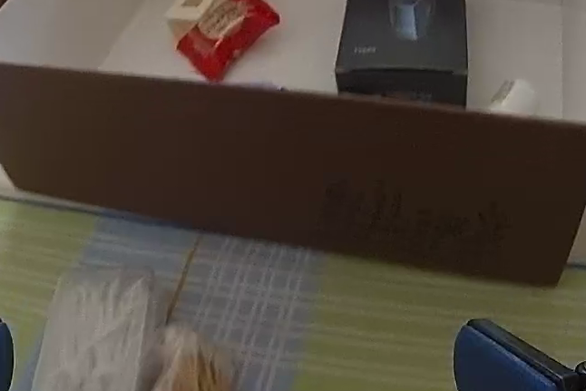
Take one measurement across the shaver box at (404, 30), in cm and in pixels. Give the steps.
Physical span ≈ 7.8 cm
Endpoints: (342, 30), (466, 30)
Span in the image = 466 - 342 = 124 px
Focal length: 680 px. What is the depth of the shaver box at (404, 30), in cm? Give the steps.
Distance = focal length * physical span / span in the image = 680 * 7.8 / 124 = 42.8 cm
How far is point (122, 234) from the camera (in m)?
0.404
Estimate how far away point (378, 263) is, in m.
0.356
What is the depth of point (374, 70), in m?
0.387
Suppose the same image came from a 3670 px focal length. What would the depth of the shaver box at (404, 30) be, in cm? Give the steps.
Distance = focal length * physical span / span in the image = 3670 * 7.8 / 124 = 230.9 cm
